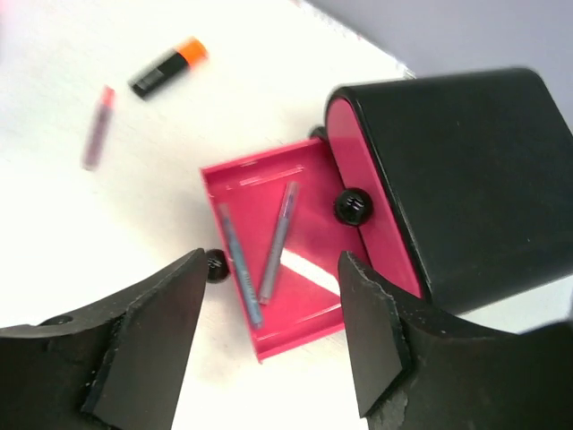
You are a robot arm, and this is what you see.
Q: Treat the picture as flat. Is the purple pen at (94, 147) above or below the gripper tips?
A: Above
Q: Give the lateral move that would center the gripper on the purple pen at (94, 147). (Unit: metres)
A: Left by 0.210 m
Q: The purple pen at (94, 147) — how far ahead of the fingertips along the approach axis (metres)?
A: Around 0.225 m
